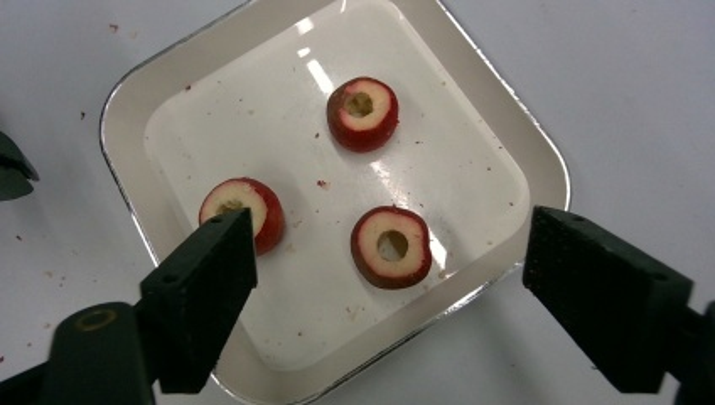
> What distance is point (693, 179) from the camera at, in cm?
14.9 cm
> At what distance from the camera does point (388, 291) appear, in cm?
14.4 cm
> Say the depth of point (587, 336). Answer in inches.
2.9 in
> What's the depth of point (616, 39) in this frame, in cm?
16.4 cm
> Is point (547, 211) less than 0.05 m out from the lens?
no
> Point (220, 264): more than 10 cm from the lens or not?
no
